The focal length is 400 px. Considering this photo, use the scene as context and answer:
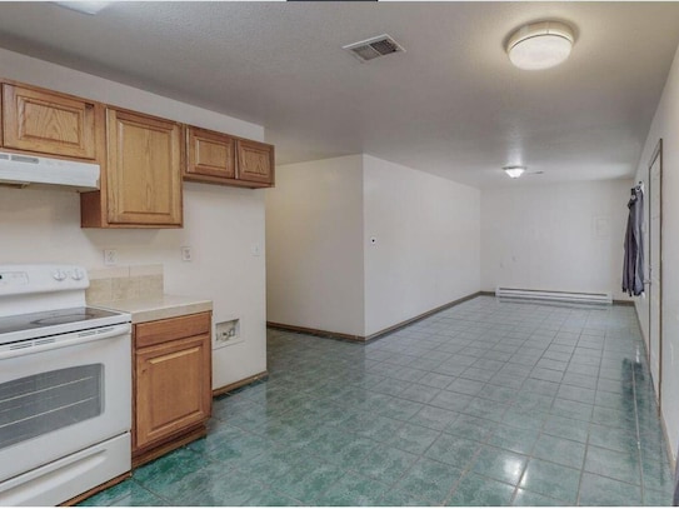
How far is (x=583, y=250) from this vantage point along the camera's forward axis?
7705 millimetres

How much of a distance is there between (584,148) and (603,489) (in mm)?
3930

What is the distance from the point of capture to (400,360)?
171 inches

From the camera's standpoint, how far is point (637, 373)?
3747 millimetres

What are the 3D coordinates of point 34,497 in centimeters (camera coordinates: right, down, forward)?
(-146, 117, 201)

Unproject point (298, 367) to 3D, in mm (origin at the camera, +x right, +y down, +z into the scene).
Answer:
(-426, 1183, 4232)

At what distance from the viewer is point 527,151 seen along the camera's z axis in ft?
15.9

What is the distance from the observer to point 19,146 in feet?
7.12

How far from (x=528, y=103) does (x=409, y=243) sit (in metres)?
3.21

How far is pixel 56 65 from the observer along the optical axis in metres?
2.57

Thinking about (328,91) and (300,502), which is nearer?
(300,502)

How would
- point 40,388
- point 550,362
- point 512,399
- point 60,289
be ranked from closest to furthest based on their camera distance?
point 40,388 < point 60,289 < point 512,399 < point 550,362

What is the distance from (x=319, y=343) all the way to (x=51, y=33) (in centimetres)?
394

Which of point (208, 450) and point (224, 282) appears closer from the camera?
point (208, 450)

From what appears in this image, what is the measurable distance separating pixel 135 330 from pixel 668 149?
356cm

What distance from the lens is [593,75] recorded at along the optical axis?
2570 millimetres

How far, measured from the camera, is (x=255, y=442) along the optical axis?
8.89 feet

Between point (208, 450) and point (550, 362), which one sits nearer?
point (208, 450)

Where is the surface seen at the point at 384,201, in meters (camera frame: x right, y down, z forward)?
(0.63, -0.73, 5.50)

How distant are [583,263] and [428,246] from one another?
11.5 ft

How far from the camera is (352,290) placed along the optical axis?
204 inches

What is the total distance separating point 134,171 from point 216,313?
4.64 ft

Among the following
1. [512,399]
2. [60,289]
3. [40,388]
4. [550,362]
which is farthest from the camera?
[550,362]
